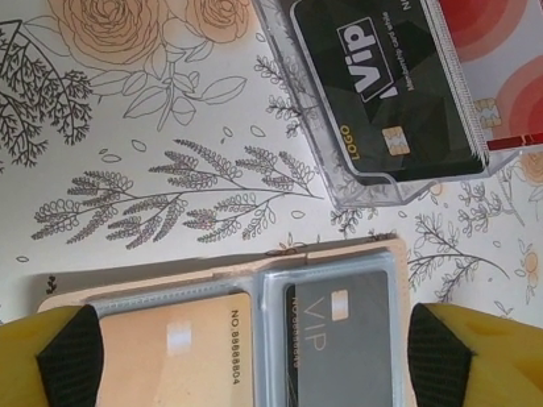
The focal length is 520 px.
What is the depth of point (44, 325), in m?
0.08
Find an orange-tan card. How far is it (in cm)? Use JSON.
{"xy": [177, 389], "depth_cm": 16.0}
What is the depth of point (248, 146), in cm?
19.3
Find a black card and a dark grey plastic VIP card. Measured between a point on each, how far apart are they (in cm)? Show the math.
Black card: pixel (367, 30), depth ≈ 18.2 cm
Dark grey plastic VIP card: pixel (340, 395), depth ≈ 19.5 cm
Difference across the image ≈ 13.7 cm
Depth difference = 19.5 - 18.2 = 1.3 cm
Distance = sqrt(difference across the image^2 + depth difference^2) = sqrt(13.7^2 + 1.3^2) = 13.8 cm
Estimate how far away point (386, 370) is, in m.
0.21
